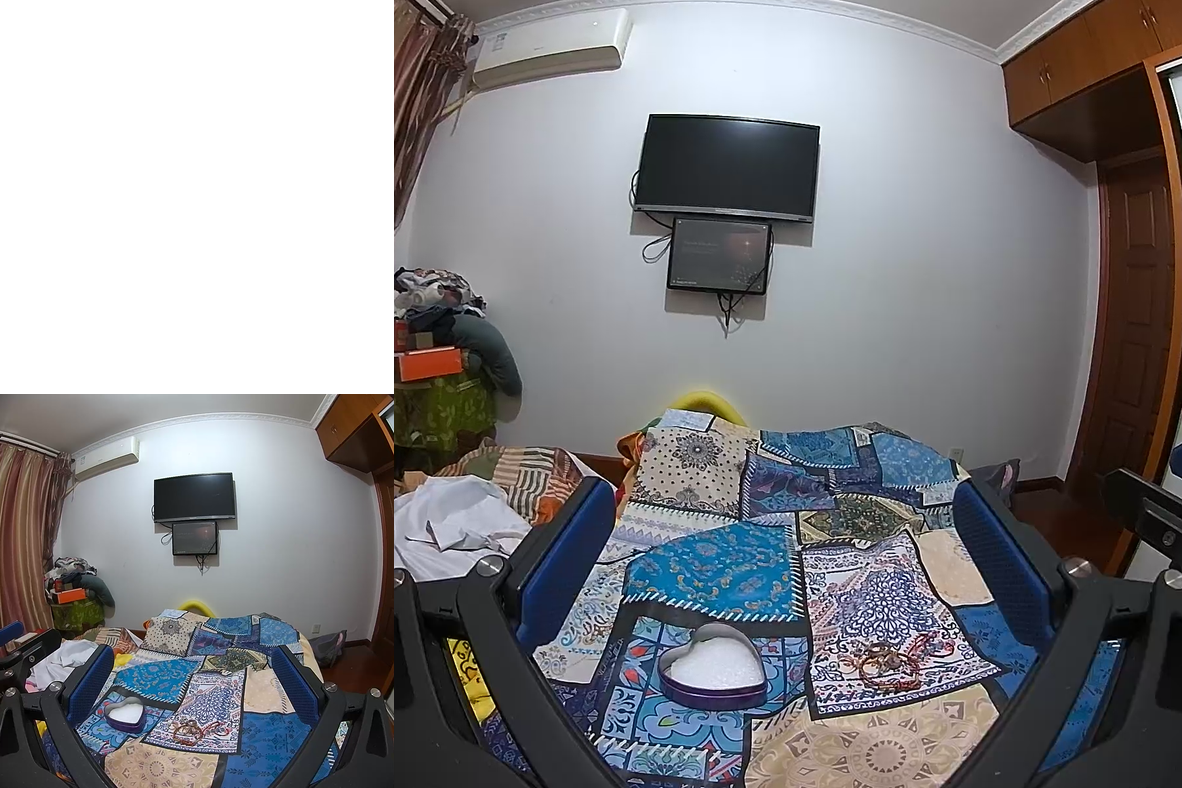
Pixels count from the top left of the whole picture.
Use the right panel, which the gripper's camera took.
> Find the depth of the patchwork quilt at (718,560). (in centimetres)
Around 49.9 centimetres.
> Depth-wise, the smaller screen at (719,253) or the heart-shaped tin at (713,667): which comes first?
Going with the heart-shaped tin.
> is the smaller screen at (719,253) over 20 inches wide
no
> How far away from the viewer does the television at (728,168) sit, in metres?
1.495 metres.
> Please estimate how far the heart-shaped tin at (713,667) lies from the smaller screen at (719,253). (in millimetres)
I get 1455 millimetres.
